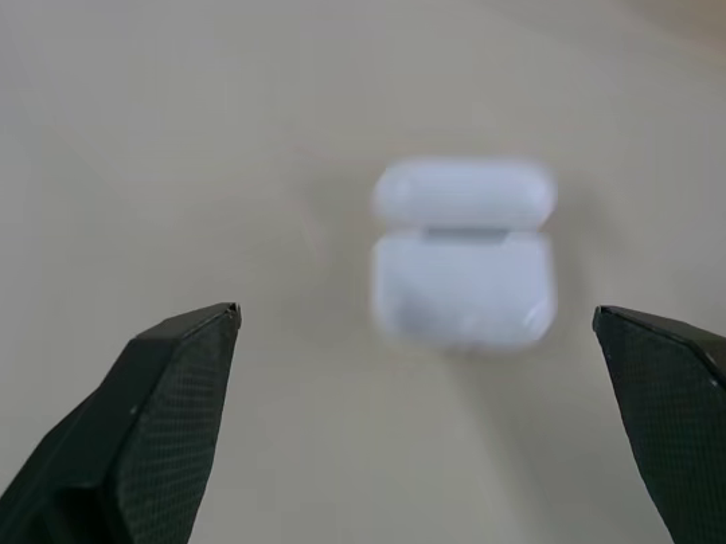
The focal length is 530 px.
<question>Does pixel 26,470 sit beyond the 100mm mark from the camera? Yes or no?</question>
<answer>No</answer>
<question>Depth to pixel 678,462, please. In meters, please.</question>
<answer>0.073m</answer>
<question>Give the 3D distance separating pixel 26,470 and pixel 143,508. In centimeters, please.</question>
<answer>1.3cm</answer>
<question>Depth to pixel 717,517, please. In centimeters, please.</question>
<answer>6.4cm</answer>
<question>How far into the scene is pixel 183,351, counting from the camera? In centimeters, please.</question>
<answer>7.5cm</answer>
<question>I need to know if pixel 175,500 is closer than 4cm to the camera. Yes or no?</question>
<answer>No</answer>
